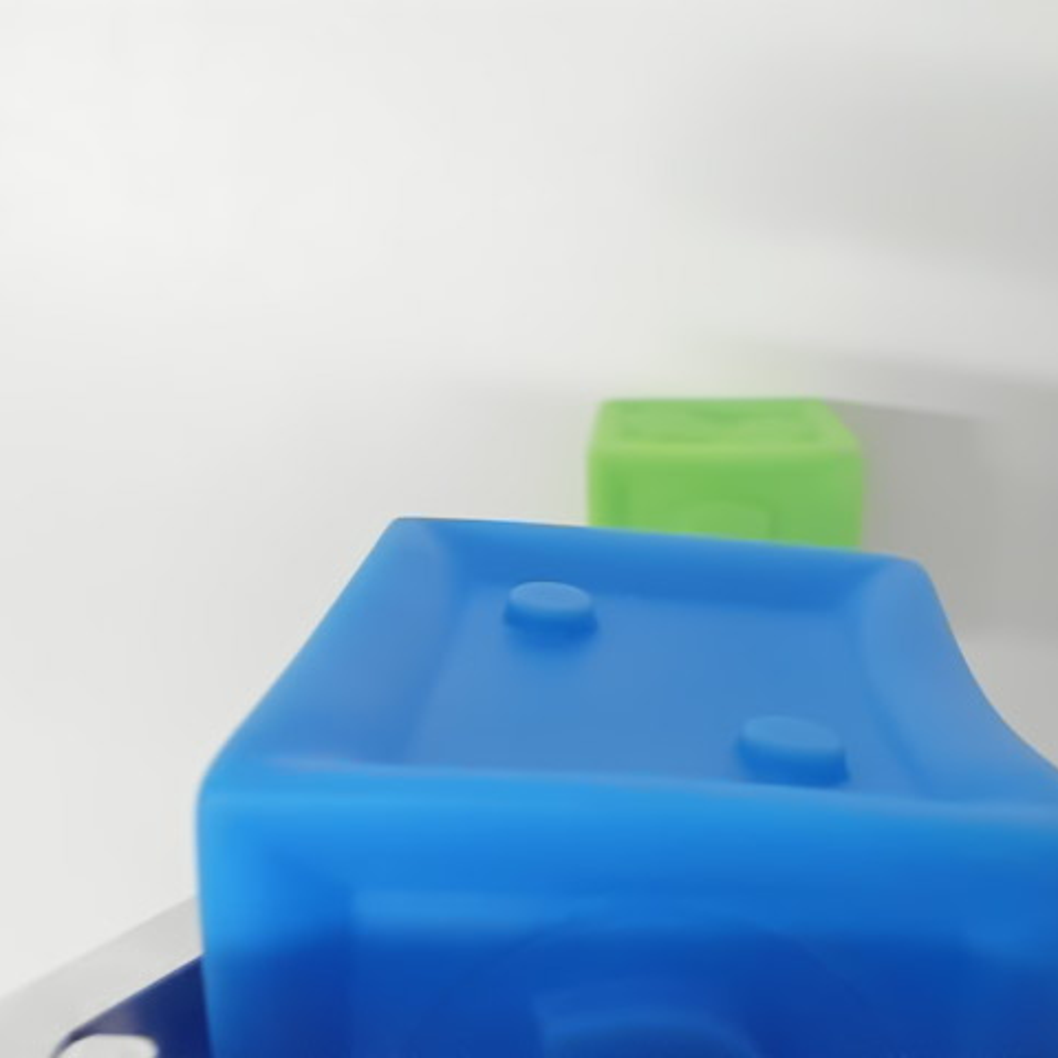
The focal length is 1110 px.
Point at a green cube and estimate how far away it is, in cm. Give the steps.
Position in the image: (721, 468)
Opposite edges: (587, 460), (862, 475)
Size in pixels = sqrt((862 - 587)**2 + (475 - 460)**2) = 275 px
True size ~ 5.3 cm
Depth = focal length * true size / size in pixels = 1110 * 5.3 / 275 = 21.4 cm
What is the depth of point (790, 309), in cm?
25.5
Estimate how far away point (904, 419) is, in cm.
26.2
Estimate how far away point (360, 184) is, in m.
0.248
